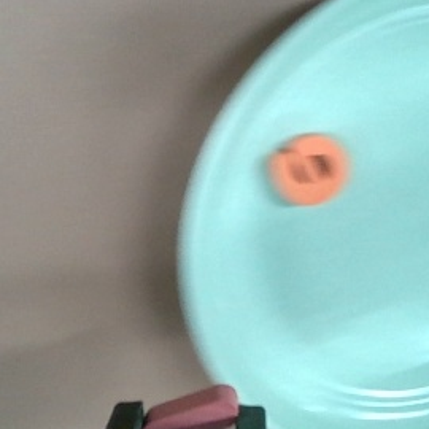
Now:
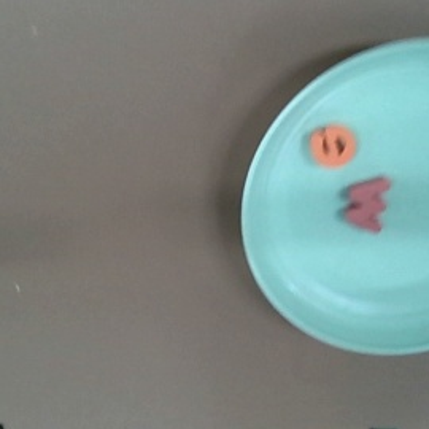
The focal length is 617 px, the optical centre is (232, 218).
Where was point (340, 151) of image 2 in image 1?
[323, 176]
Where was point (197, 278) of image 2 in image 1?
hidden
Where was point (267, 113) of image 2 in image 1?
[196, 142]
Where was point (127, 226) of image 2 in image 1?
[19, 370]
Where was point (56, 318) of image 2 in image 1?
out of view
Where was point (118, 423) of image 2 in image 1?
out of view
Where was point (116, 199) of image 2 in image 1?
out of view
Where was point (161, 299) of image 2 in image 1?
out of view
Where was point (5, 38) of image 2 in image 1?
out of view
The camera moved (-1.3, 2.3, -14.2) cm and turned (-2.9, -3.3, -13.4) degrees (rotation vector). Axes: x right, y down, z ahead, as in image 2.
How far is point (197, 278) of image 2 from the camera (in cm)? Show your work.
Same point in image 1: hidden, so can't triangulate
Depth by eye ≈ 40.2 cm
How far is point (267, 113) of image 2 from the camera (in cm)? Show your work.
Same point in image 1: (196, 142)
Lens distortion: small
With the camera's turn undone = (196, 142) rotated by (2.9, 3.3, 13.4) degrees = (253, 108)
Disparity in x = 253 − 267 = -14 px
Pixels from centre = 253 − 232 = 21 px
Depth = (focal length × move right − pixels from centre × move ahead) / disparity = (617 × (-1.3) − 21 × (-14.2)) / (-14) = (-802.1 − (-298.2)) / (-14) = -503.9 / (-14) = 36.0 cm
